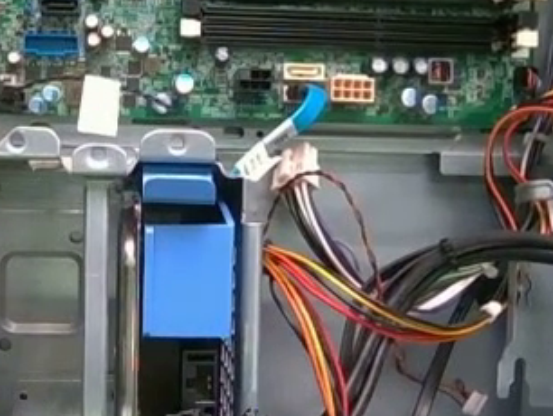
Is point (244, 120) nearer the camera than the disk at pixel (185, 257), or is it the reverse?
The disk at pixel (185, 257)
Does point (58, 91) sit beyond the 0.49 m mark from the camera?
No
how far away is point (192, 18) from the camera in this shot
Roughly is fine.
28 cm
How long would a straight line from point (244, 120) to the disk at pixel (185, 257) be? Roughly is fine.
16 cm
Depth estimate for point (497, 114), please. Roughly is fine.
33 cm
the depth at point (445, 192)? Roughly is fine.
34 cm
